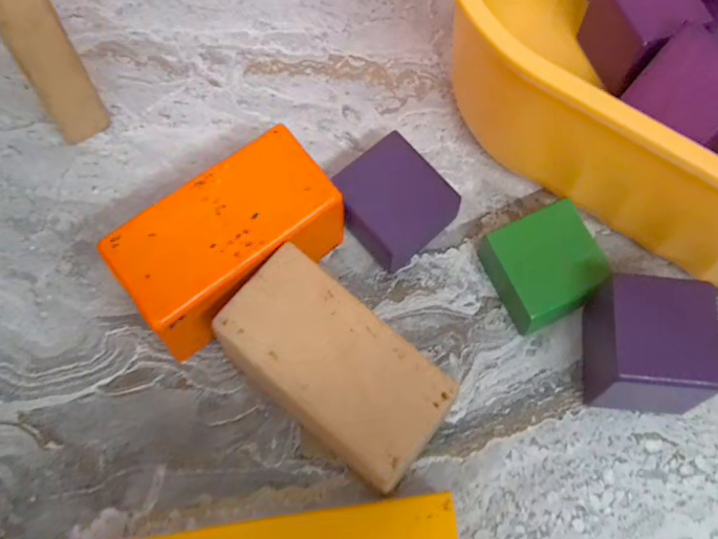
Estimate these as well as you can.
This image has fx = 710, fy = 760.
<question>Depth estimate for the green block seen at (543, 259), please.</question>
<answer>212 mm</answer>
<question>Give your best guess for how wide the green block seen at (543, 259) is.</question>
<answer>33 mm</answer>
